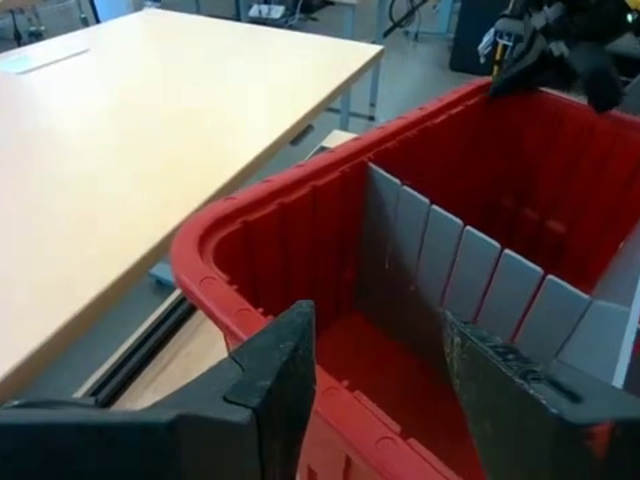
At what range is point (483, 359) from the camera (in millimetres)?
78

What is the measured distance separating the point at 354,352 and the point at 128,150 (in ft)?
1.548

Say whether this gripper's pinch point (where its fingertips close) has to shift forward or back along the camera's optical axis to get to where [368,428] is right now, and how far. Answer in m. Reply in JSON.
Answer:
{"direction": "forward", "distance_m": 0.077}

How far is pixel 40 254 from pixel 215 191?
215mm

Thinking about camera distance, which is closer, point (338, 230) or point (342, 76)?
point (338, 230)

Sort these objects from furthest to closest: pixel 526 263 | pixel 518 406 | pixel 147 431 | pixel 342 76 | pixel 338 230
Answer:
1. pixel 342 76
2. pixel 338 230
3. pixel 526 263
4. pixel 518 406
5. pixel 147 431

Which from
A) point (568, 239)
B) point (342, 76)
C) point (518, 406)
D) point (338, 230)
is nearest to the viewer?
point (518, 406)

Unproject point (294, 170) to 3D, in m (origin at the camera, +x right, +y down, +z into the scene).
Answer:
(-0.020, -0.055, 0.339)

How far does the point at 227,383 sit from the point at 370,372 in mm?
375

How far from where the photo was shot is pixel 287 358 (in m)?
0.075

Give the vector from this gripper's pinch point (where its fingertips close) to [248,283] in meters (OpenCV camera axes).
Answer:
(-0.068, 0.013, 0.221)

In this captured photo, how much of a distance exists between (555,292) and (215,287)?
8.57 inches

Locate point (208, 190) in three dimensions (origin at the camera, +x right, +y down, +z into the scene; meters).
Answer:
(-0.151, -0.068, 0.593)

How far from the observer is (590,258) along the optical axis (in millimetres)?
472

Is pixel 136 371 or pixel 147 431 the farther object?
pixel 136 371

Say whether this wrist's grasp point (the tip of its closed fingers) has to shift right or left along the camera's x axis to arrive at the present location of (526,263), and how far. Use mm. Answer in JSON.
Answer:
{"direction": "right", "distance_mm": 127}

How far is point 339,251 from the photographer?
0.401 metres

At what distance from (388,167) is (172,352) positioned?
0.935 feet

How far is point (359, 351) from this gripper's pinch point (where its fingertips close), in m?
0.343

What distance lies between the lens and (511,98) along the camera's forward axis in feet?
1.546

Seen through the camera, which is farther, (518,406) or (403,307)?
(403,307)

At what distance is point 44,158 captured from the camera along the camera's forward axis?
64.5 centimetres

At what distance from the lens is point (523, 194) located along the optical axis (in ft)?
1.678

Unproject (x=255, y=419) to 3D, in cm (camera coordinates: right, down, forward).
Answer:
(-0.9, 2.4, 5.9)

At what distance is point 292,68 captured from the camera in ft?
3.095

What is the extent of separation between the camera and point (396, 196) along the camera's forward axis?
356 millimetres

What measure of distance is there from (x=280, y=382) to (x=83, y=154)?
2.292ft
